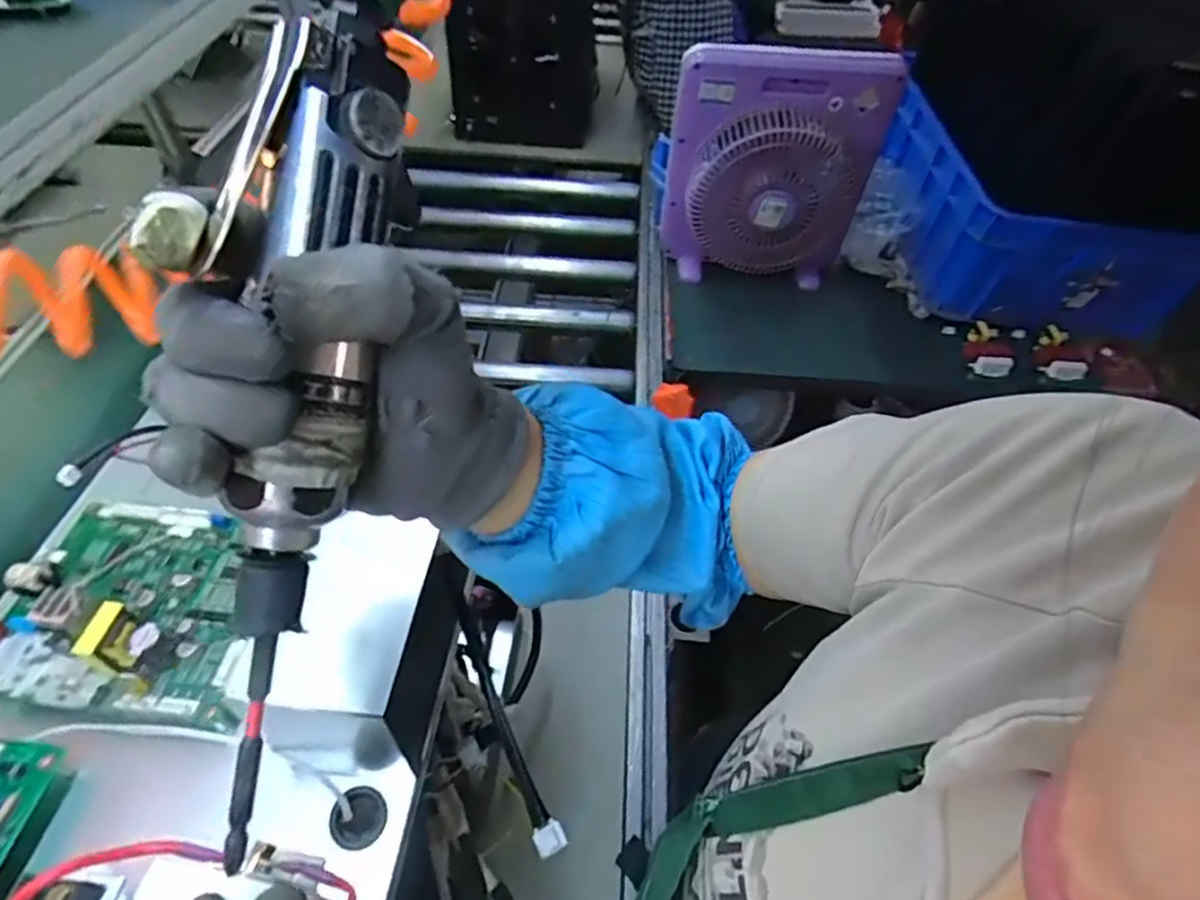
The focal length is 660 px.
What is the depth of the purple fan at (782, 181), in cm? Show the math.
Endpoints: (671, 122), (891, 122)
Actual size ≈ 34.1 cm
Size in the image = 891 - 671 = 220 px
Depth = focal length × actual size / size in the image = 660 × 34.1 / 220 = 102.3 cm
